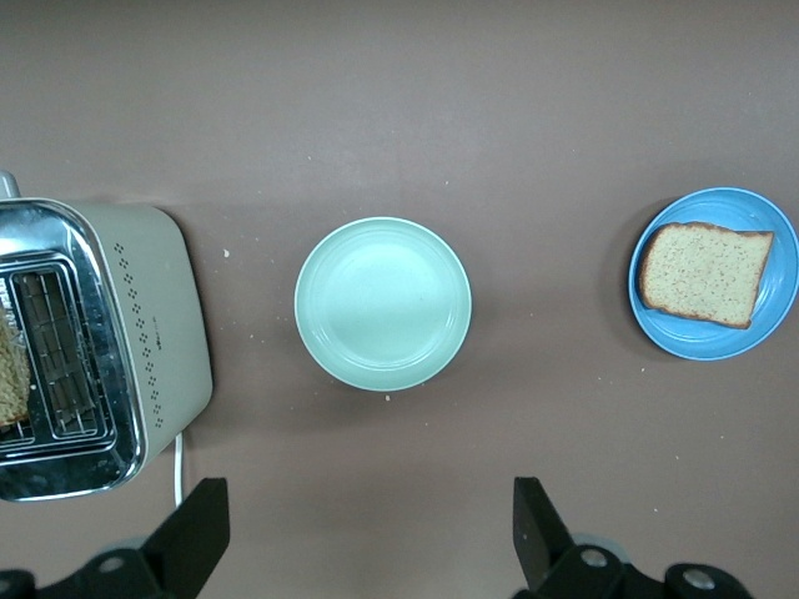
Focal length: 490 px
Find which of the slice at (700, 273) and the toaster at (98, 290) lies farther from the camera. the slice
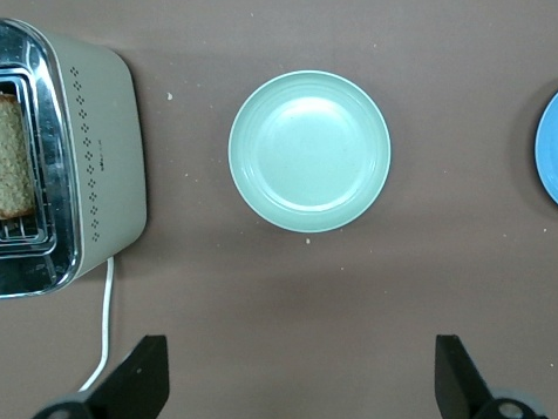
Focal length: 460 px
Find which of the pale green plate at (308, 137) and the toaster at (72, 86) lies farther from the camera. the pale green plate
